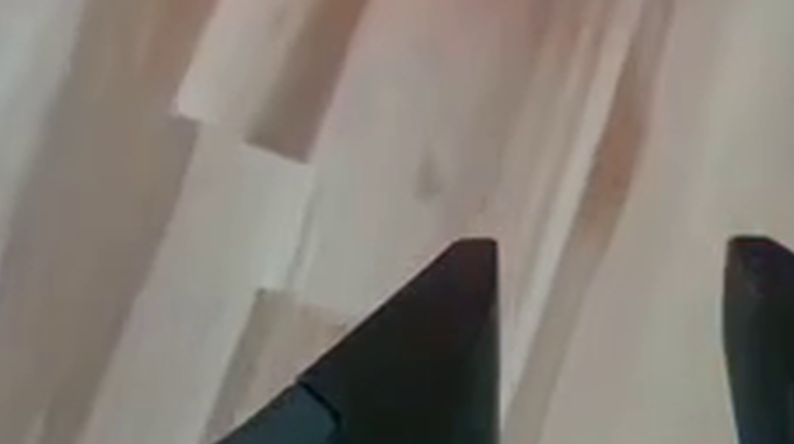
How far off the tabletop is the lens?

The camera is at 357 mm.

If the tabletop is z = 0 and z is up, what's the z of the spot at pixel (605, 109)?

It's 0 mm up.

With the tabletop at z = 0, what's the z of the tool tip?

The tips are 254 mm up.

